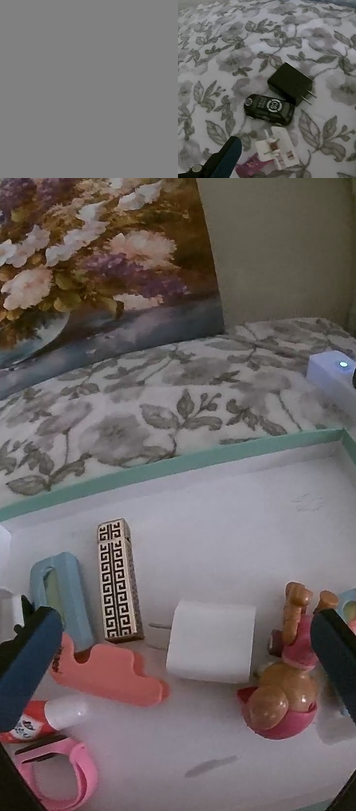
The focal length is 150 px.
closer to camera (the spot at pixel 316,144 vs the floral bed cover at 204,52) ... spot at pixel 316,144
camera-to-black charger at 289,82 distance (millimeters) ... 194
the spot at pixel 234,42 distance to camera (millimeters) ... 306
